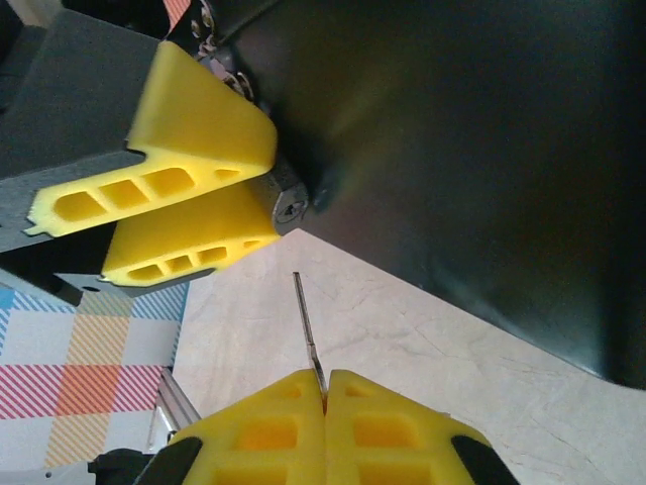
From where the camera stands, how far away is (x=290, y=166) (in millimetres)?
114

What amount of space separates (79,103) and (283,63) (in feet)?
0.164

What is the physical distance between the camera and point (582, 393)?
0.184m

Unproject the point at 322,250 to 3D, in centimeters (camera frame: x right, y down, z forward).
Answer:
(0.4, 0.6, 38.1)

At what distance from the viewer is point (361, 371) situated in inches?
12.08

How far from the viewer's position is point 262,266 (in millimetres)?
477

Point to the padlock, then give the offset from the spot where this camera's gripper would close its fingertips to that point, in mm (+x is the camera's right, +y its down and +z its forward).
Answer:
[288, 202], offset (-10, -47, 25)

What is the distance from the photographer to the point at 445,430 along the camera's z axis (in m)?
0.064

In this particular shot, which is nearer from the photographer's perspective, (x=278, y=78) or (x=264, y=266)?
(x=278, y=78)

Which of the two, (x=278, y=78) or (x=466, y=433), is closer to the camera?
(x=466, y=433)

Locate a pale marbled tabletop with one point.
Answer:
[424, 345]

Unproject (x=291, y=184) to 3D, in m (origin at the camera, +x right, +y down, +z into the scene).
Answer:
(-0.008, -0.017, 0.112)

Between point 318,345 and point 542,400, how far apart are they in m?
0.197

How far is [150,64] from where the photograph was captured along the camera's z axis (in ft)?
0.317

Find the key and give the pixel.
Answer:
(305, 323)

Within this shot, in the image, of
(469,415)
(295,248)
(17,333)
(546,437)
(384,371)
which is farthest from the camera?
(17,333)

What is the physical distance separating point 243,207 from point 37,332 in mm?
679

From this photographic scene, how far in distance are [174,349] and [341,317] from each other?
536 mm

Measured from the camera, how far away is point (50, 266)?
12.8 cm

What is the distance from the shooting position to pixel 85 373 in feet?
2.229
